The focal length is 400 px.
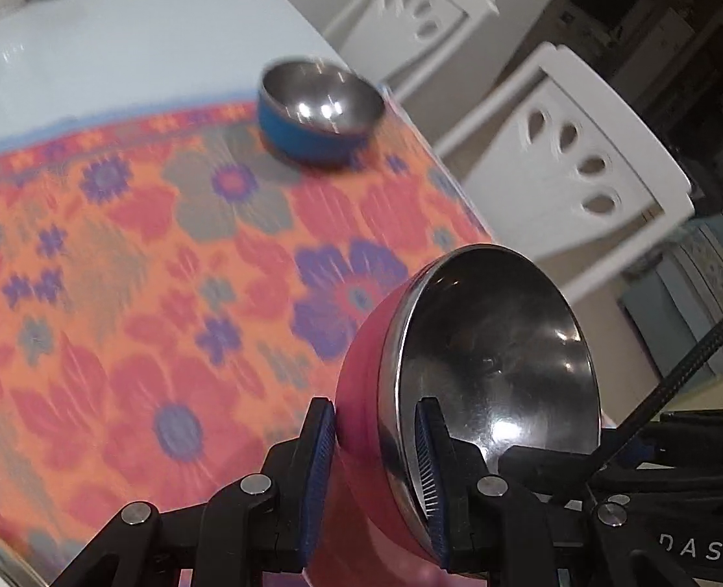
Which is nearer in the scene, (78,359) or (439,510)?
(439,510)

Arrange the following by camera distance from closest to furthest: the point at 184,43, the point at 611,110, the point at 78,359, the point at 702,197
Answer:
the point at 78,359
the point at 184,43
the point at 611,110
the point at 702,197

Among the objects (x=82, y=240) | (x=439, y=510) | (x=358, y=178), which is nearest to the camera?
(x=439, y=510)

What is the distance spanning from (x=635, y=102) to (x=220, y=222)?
5.611m

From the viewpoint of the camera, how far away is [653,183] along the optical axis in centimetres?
45.2

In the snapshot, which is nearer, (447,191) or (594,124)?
(447,191)

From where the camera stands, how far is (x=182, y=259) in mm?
271

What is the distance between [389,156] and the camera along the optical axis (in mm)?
408

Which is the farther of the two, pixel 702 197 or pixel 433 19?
pixel 702 197

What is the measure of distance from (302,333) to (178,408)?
0.328 feet

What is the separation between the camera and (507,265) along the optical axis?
0.160 m

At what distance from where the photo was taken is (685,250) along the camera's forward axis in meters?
1.345

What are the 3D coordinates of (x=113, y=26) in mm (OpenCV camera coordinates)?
(-381, -411, 418)

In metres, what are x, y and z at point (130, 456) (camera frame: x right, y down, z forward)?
(-0.138, 0.095, 0.194)

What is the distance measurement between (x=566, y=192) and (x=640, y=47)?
495.5cm

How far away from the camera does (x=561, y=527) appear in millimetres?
63

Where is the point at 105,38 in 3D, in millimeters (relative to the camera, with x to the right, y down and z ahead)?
(-369, -369, 396)

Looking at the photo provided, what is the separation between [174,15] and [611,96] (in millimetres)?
699

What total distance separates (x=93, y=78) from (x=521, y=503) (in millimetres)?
543

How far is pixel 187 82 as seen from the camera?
38.7cm

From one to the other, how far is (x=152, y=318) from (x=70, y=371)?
0.069 meters

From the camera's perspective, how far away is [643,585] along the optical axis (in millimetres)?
44

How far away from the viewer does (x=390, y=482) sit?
103mm
